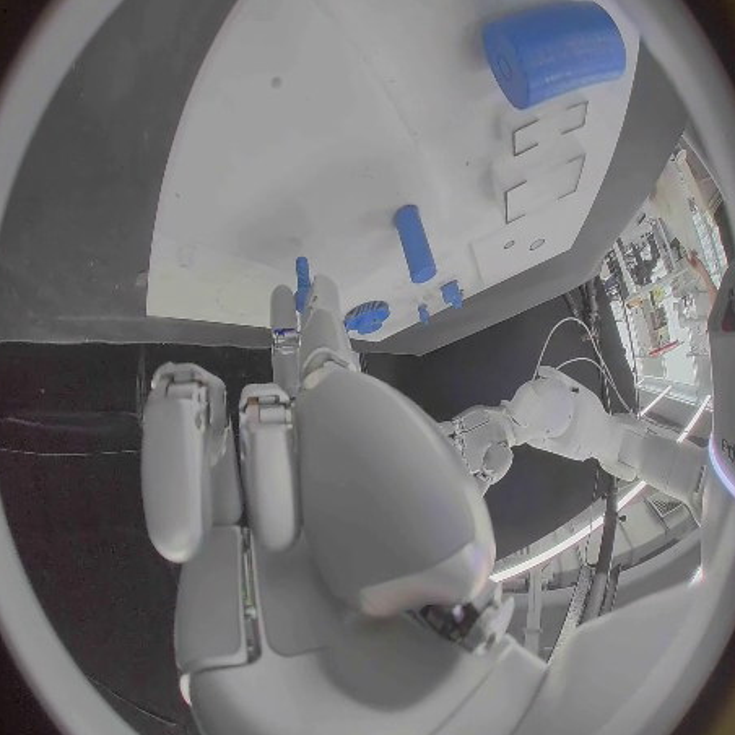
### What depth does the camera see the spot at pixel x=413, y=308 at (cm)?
That's 33.2cm.

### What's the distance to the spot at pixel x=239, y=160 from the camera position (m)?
About 0.070m from the camera.

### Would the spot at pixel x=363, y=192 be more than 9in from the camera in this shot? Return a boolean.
False

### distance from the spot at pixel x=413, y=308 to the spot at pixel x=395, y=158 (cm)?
About 24.5cm, straight-line.

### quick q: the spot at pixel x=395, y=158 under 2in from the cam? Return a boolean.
False

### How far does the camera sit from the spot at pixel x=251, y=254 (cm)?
Roughly 12.6cm.

